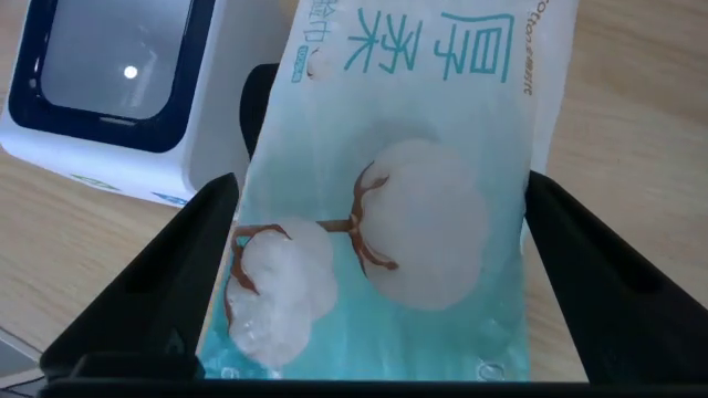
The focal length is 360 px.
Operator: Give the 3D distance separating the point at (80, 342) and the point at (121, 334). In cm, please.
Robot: 0.6 centimeters
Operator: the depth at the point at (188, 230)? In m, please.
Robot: 0.092 meters
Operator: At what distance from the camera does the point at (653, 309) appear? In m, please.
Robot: 0.072 meters
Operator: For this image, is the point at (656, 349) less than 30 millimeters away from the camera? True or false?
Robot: false
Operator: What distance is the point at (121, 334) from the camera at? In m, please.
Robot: 0.067 meters
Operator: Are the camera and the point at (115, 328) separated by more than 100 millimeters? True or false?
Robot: false
